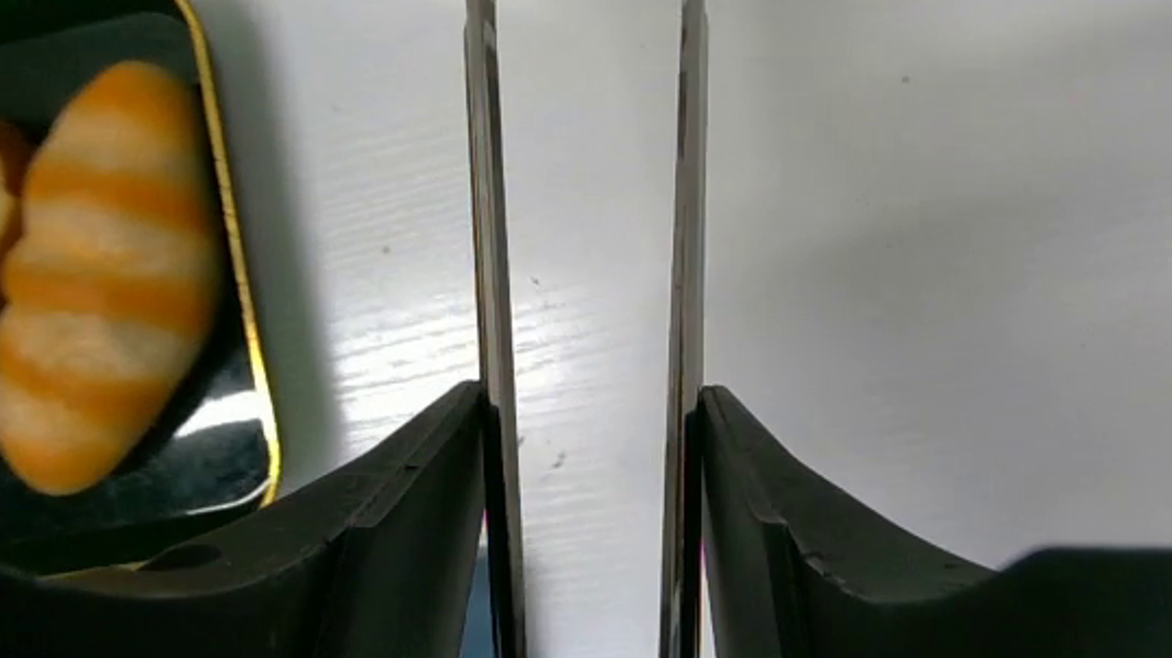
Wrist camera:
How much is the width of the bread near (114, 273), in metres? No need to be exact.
0.06 m
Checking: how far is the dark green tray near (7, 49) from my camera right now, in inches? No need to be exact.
11 in
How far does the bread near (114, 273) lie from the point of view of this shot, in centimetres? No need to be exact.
24 cm
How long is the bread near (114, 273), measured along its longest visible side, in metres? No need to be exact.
0.13 m
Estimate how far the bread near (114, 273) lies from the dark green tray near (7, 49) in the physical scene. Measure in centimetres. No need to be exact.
10 cm
